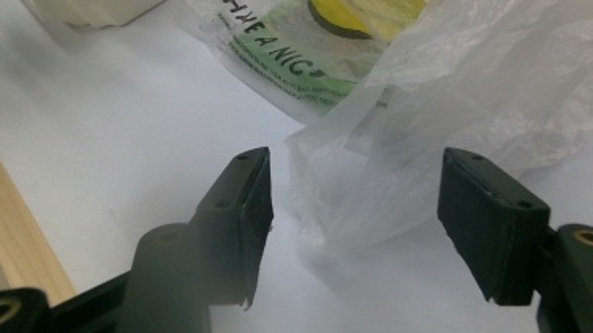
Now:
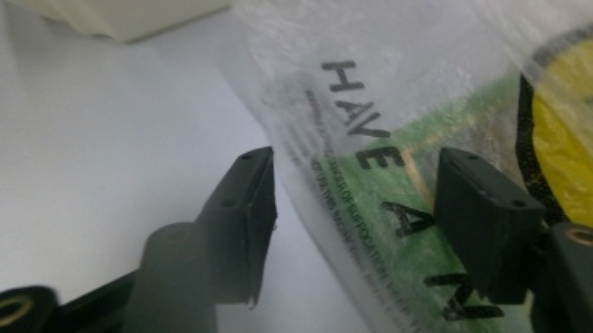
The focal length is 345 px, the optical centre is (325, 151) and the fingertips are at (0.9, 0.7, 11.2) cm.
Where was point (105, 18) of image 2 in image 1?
[109, 11]
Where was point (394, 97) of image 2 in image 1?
[258, 3]
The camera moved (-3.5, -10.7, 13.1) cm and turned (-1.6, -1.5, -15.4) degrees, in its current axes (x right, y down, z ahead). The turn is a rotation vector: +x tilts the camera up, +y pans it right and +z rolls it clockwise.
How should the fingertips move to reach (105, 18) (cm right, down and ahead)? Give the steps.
Same point in image 1: (109, 11)
Lens distortion: small
Without the rotation = (109, 11) rotated by (1.6, 1.5, 15.4) degrees = (164, -50)
Disparity in y = -50 − 18 = -68 px
Pixels from centre = -50 − 151 = -201 px
Depth = (focal length × move down − pixels from centre × move ahead) ÷ disparity = (345 × (-10.7) − (-201) × 13.1) ÷ (-68) = (-3691.5 − (-2633.1)) ÷ (-68) = -1058.4 ÷ (-68) = 15.6 cm
Right of the camera ≈ -10.1 cm
Down from the camera ≈ -6.1 cm
Offset = (right, down, depth) − fingertips = (-10.1, -6.1, 15.6) − (0.9, 0.7, 11.2) = (-11.0, -6.8, 4.4) cm
Between the fingers? no
